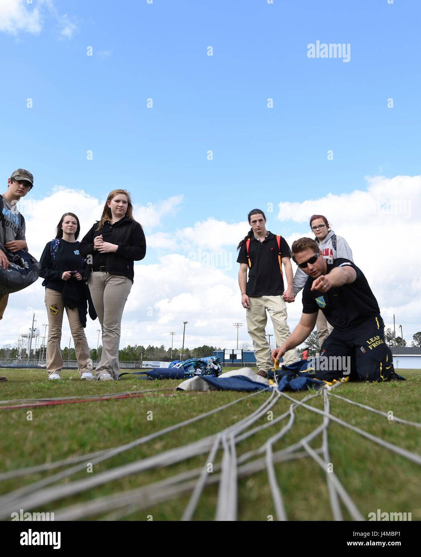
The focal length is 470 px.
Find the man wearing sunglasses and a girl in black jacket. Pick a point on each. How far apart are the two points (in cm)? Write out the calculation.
Man wearing sunglasses: pixel (343, 315), depth ≈ 358.1 cm
Girl in black jacket: pixel (112, 271), depth ≈ 406.2 cm
Offset across the image ≈ 187.1 cm
Depth offset = 406.2 - 358.1 = 48.1 cm
Straight-line distance = sqrt(offset across the image^2 + depth offset^2) = sqrt(187.1^2 + 48.1^2) = 193.2 cm
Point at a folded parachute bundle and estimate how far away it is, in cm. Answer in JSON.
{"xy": [199, 366], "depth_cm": 472.7}
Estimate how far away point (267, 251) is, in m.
4.555
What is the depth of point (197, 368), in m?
4.669
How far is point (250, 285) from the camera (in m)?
4.532
